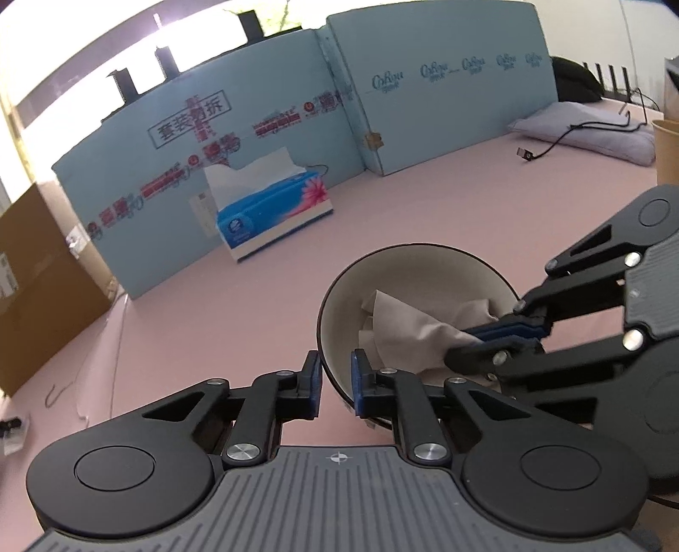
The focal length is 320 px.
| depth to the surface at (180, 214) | 441 mm |
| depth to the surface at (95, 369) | 336 mm |
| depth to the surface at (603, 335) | 154 mm |
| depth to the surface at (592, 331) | 160 mm |
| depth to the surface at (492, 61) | 413 mm |
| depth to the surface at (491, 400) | 81 mm |
